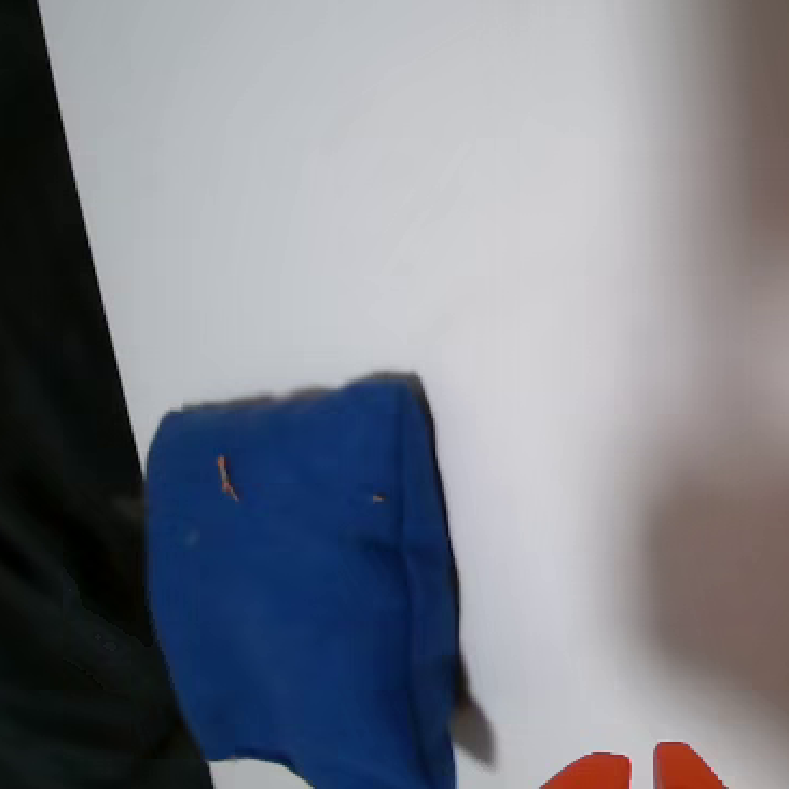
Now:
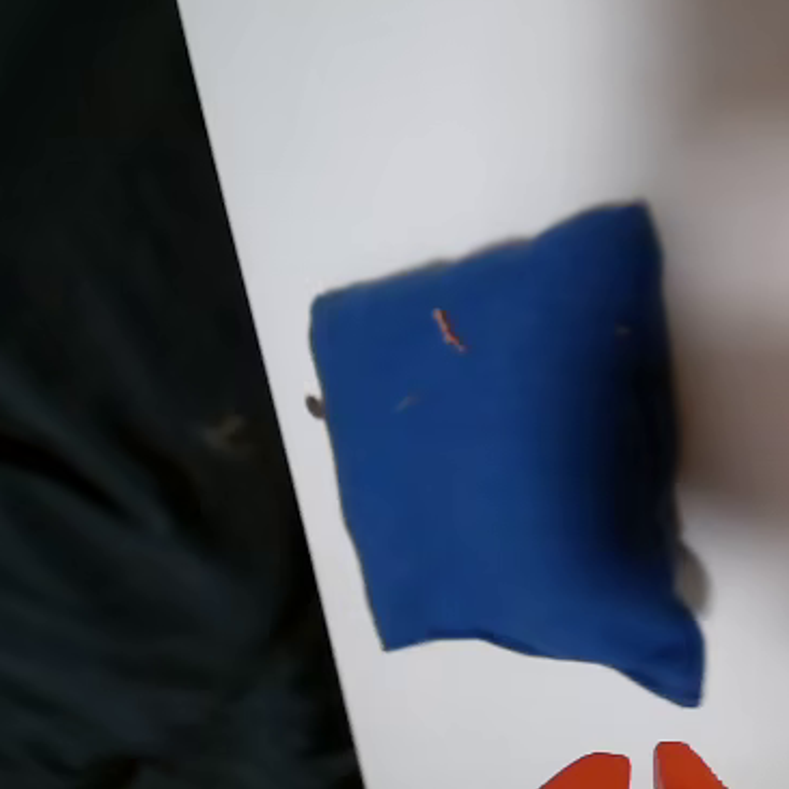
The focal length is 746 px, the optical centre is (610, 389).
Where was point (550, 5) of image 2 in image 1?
[333, 190]
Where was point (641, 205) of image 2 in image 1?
[415, 378]
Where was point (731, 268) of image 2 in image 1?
[492, 445]
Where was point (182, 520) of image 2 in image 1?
[93, 585]
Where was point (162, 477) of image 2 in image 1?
[74, 543]
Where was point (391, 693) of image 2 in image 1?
out of view
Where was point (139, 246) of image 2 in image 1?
[56, 327]
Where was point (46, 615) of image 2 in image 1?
out of view
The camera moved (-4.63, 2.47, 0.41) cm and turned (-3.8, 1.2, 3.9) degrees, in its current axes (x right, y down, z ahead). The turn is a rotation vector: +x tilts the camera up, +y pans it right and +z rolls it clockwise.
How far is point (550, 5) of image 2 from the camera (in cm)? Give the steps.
Same point in image 1: (333, 190)
Lens distortion: small
Corrected for the turn = (333, 190) rotated by (3.8, -1.2, -3.9) degrees = (294, 155)
Disparity in x = 294 - 550 = -256 px
Pixels from centre = 294 - 610 = -316 px
Depth = (focal length · move right - pixels from centre · move ahead) / disparity = (746 · (-4.63) - (-316) · 0.41) / (-256) = (-3453.98 - (-129.56)) / (-256) = -3324.42 / (-256) = 13.0 cm
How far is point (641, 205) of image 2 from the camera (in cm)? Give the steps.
Same point in image 1: (415, 378)
Lens distortion: small
Corrected for the turn = (415, 378) rotated by (3.8, -1.2, -3.9) degrees = (396, 342)
Disparity in x = 396 - 641 = -245 px
Pixels from centre = 396 - 610 = -214 px
Depth = (focal length · move right - pixels from centre · move ahead) / disparity = (746 · (-4.63) - (-214) · 0.41) / (-245) = (-3453.98 - (-87.74)) / (-245) = -3366.24 / (-245) = 13.7 cm
